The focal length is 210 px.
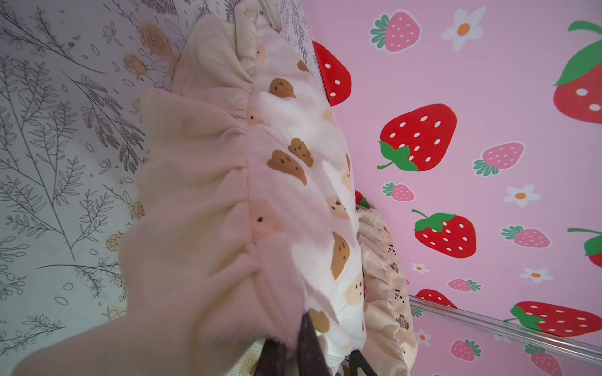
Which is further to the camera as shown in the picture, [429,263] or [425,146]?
[429,263]

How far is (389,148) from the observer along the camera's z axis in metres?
0.60

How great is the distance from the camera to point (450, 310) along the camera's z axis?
839mm

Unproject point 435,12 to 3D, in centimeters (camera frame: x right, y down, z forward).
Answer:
(26.8, -32.3, 39.9)

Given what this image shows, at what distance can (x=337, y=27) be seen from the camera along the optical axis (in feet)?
1.57

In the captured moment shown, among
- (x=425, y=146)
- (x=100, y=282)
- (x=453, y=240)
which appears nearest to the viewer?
(x=100, y=282)

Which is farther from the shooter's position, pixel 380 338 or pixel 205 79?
pixel 380 338

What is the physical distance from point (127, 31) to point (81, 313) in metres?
0.26

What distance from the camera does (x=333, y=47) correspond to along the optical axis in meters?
0.51

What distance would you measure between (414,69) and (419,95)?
0.187 feet

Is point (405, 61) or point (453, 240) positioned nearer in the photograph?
point (405, 61)

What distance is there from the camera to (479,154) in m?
0.50

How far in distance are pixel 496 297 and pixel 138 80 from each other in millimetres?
1074

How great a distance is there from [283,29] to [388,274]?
1.871 feet

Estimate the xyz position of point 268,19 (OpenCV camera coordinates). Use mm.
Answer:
(-45, -281, 363)

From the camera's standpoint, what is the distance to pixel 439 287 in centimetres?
81.7

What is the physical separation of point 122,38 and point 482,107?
0.62m

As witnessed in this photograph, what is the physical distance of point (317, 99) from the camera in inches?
11.21

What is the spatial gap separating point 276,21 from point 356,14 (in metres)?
0.19

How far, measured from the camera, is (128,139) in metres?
0.22

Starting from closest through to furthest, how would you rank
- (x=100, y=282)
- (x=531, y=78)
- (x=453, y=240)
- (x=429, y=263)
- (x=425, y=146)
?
1. (x=100, y=282)
2. (x=531, y=78)
3. (x=425, y=146)
4. (x=453, y=240)
5. (x=429, y=263)

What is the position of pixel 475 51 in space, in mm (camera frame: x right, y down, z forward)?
(350, -259, 406)

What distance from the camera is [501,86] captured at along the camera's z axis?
0.42 meters
